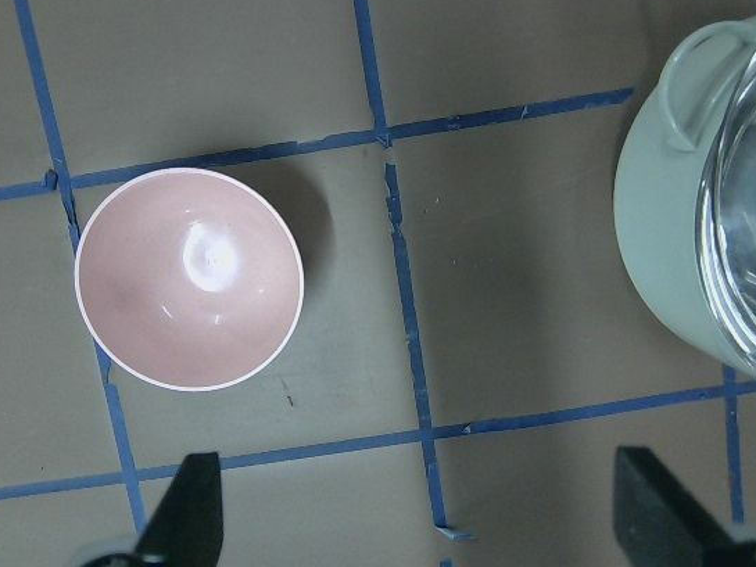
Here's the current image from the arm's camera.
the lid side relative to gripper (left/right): right
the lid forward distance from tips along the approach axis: 0.286 m
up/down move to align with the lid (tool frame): up 0.065 m
